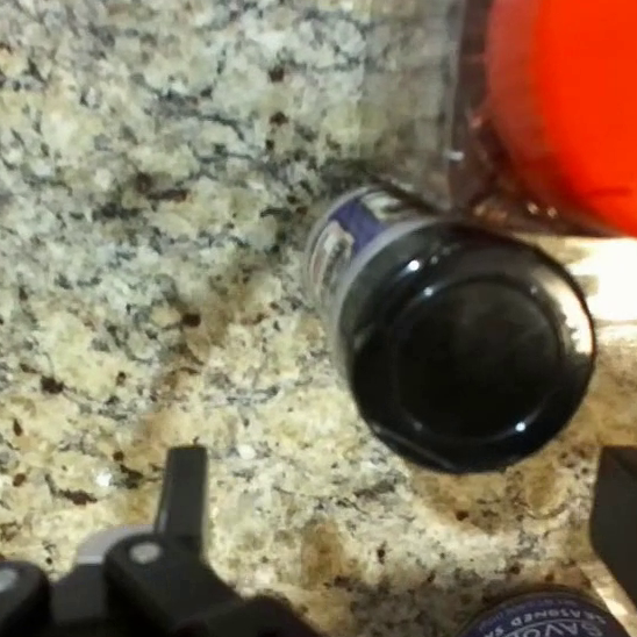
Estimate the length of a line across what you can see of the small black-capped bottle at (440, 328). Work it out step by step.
Actual span ~ 4.1 cm
Opposite edges: (388, 447), (485, 228)
Span in pixels = sqrt((485 - 388)**2 + (447 - 228)**2) = 240 px
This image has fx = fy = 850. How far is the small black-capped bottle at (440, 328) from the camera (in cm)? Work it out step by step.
Depth = focal length * actual span / span in pixels = 850 * 4.1 / 240 = 14.5 cm
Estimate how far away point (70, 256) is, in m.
0.252
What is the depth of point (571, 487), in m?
0.277
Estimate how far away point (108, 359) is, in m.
0.262
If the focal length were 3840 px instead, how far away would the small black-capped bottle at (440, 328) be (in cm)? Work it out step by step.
Depth = focal length * actual span / span in pixels = 3840 * 4.1 / 240 = 65.6 cm
